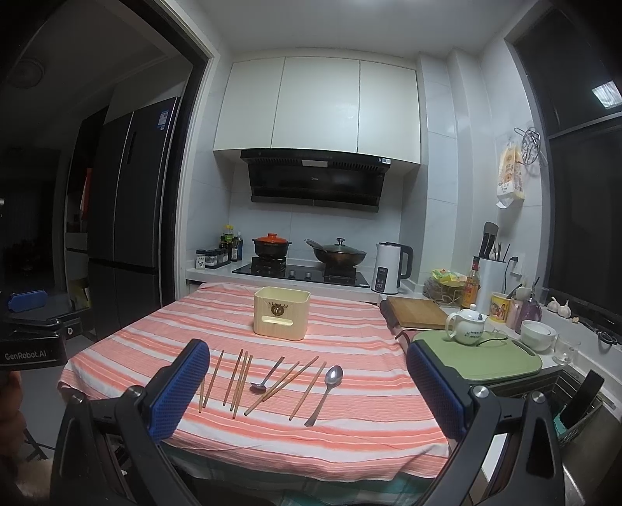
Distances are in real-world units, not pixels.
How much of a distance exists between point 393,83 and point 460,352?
60.55 inches

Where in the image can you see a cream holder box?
(282,313)

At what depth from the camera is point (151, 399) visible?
62mm

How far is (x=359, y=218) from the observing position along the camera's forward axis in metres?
1.662

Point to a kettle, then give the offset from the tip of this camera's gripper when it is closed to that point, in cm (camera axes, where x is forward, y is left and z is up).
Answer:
(389, 272), offset (98.0, -39.6, 2.0)

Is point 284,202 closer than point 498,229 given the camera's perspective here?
No

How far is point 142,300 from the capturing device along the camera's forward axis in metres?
1.217

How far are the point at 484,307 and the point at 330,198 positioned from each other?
114.5 centimetres

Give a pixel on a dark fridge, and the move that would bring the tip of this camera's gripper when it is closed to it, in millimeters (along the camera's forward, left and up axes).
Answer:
(128, 233), offset (1051, 1115, 258)

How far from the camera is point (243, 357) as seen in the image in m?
0.585

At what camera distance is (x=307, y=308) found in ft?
2.378

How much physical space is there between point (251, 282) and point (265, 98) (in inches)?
45.18

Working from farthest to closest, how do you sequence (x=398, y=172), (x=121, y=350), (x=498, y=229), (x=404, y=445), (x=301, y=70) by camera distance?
(x=398, y=172), (x=301, y=70), (x=498, y=229), (x=121, y=350), (x=404, y=445)

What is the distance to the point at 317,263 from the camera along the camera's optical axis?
172.9 cm

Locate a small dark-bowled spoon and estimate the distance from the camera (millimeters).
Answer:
(266, 378), 506 millimeters

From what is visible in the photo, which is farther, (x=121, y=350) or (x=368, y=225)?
(x=368, y=225)

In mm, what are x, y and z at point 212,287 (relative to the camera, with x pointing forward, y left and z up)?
(1128, 470, -93)

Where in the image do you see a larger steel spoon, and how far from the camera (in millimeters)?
(330, 383), 499 millimeters

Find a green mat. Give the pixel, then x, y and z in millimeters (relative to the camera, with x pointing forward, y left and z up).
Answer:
[502, 364], at (419, -496, -242)

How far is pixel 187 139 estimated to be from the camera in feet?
3.399

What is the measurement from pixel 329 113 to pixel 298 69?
42.7cm

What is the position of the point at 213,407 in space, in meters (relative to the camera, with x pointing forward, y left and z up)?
(0.377, 0.179, -0.264)

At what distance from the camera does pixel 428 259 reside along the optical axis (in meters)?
1.168
